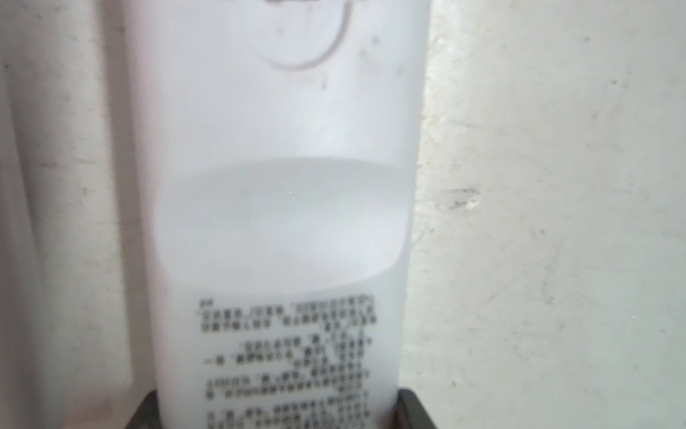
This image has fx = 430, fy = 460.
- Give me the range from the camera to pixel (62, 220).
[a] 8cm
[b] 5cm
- [a] 8cm
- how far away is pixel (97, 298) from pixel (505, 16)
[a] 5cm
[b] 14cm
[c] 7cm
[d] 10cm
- [d] 10cm
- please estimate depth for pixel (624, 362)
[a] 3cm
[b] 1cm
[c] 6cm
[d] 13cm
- [d] 13cm
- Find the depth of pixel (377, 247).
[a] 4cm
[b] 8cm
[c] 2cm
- [b] 8cm
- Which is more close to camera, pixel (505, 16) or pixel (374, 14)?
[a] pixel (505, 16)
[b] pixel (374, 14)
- [b] pixel (374, 14)
